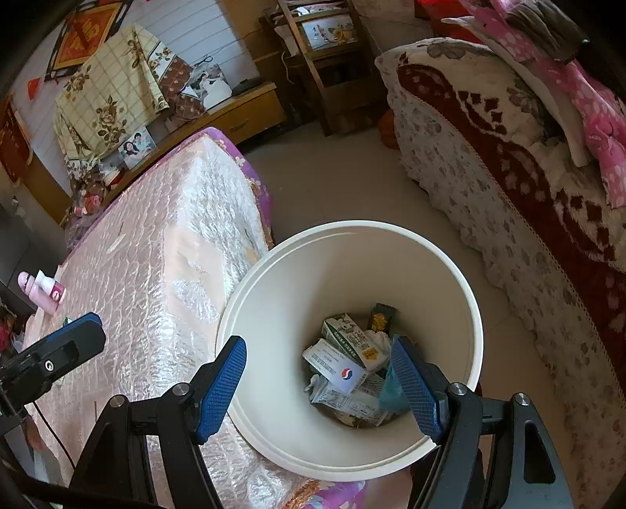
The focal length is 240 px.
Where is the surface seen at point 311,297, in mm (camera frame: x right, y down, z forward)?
(-6, 30, 368)

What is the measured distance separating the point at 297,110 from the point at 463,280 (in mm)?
1621

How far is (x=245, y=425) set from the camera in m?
0.186

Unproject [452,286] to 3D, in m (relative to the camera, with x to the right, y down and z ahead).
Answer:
(0.132, 0.008, 0.205)

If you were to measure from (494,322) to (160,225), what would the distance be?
702mm

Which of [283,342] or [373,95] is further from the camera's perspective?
[373,95]

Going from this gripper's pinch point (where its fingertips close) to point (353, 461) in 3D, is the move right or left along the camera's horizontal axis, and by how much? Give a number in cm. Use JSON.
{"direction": "right", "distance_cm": 3.4}

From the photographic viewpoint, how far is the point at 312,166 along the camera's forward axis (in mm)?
1064

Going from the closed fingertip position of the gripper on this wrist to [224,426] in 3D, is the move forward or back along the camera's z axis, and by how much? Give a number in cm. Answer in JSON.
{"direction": "forward", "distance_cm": 4.3}

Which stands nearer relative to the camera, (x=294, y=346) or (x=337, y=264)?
(x=337, y=264)

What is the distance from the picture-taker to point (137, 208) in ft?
1.251

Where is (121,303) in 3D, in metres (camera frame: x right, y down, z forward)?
(-0.227, 0.030, 0.214)

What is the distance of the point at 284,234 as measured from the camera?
0.865m

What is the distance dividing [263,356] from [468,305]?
253mm

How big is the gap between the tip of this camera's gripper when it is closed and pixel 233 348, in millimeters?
47

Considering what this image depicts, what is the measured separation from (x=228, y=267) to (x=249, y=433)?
21.8 cm

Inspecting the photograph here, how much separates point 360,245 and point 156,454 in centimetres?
29.2

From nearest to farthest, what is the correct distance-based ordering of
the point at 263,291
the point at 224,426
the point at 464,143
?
the point at 224,426 → the point at 263,291 → the point at 464,143

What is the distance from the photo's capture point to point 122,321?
19.5 cm

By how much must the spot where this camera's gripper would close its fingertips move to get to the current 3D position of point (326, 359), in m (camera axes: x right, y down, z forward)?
(0.017, 0.093, 0.241)

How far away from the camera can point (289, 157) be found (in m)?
1.192

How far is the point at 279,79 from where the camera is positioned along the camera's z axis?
3.802 ft

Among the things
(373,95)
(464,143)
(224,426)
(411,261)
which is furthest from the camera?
(373,95)

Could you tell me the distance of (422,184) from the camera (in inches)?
27.32

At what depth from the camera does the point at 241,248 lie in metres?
0.405

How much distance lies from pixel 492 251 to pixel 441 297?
35.3 centimetres

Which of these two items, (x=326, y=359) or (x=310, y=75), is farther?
(x=310, y=75)
